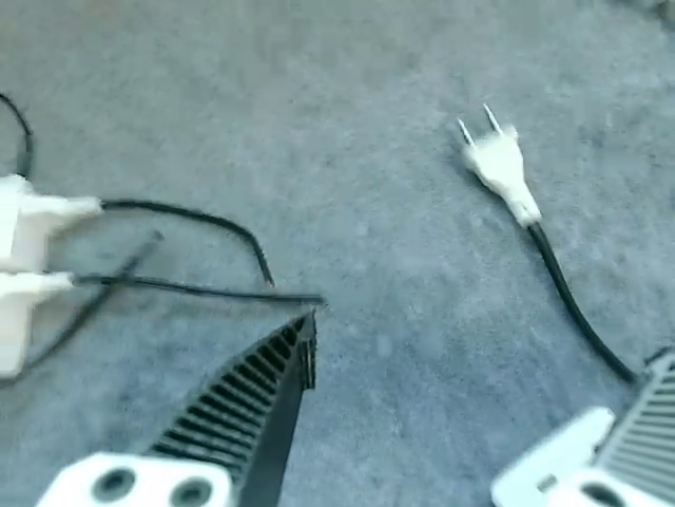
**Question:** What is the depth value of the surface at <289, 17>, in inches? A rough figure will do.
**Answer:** ~13in

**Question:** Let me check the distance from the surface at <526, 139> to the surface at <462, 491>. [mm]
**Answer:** ~173mm

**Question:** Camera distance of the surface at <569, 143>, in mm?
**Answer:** ~245mm

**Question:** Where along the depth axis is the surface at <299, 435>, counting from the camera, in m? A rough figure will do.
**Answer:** ~0.21m

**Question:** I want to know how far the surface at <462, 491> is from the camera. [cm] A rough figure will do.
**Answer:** ~18cm

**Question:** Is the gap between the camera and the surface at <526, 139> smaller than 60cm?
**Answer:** yep

